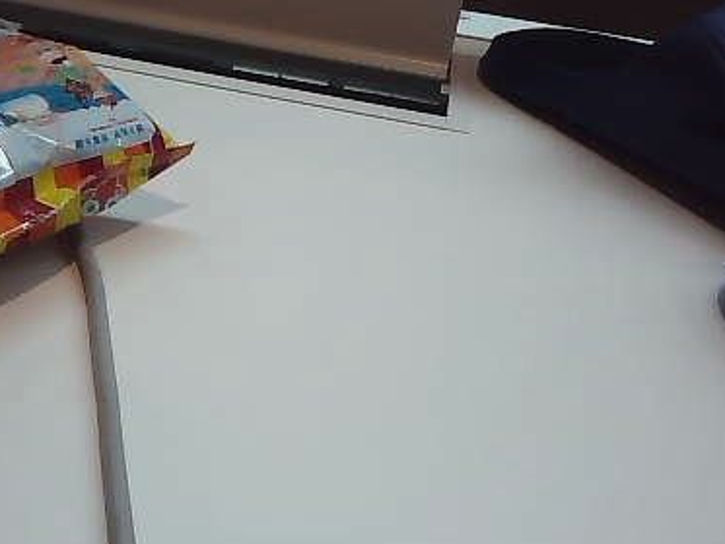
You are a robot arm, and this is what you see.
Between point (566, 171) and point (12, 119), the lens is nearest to point (12, 119).
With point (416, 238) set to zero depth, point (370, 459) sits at -12 cm.
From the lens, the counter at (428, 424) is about 31 cm away.
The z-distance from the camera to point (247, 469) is 28 cm.
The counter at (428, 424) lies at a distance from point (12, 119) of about 19 cm.
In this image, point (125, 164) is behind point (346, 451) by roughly 5 cm.
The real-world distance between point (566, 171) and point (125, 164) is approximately 25 cm.
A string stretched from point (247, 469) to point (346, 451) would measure 3 cm.
